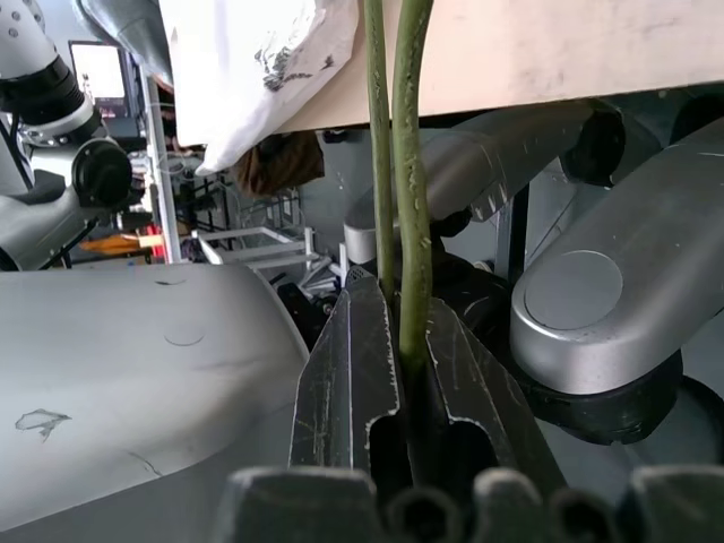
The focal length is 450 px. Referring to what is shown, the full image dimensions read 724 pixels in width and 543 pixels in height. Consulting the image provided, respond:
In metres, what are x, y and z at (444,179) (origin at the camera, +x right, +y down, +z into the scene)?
(0.085, -0.088, 0.435)

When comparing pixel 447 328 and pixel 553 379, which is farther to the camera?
pixel 553 379

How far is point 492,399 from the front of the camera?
0.062m

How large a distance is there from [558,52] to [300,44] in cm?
13.5

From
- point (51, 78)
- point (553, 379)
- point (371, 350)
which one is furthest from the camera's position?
point (51, 78)

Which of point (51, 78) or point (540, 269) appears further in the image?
point (51, 78)

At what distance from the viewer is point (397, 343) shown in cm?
7.0

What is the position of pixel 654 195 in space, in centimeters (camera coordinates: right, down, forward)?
(17.2, -4.3, 25.6)

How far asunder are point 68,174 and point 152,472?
323 mm

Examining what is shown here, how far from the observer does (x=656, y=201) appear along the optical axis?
0.252 meters

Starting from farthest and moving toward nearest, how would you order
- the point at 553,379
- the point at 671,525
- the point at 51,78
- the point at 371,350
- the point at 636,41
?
1. the point at 51,78
2. the point at 553,379
3. the point at 636,41
4. the point at 371,350
5. the point at 671,525

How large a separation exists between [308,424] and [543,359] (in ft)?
0.695

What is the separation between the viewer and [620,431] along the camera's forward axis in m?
0.241

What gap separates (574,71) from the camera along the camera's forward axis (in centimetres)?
16.6

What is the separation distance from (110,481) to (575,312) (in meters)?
0.248

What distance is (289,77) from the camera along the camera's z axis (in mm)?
274

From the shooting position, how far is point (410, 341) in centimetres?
6.9

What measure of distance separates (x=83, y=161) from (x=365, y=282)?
435 millimetres

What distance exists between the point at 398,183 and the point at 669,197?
253 millimetres

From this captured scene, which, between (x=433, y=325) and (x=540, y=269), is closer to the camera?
(x=433, y=325)

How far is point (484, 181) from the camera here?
0.467 metres

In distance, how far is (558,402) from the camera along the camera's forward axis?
0.243 meters

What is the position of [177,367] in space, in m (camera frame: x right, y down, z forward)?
(-0.107, 0.058, 0.266)
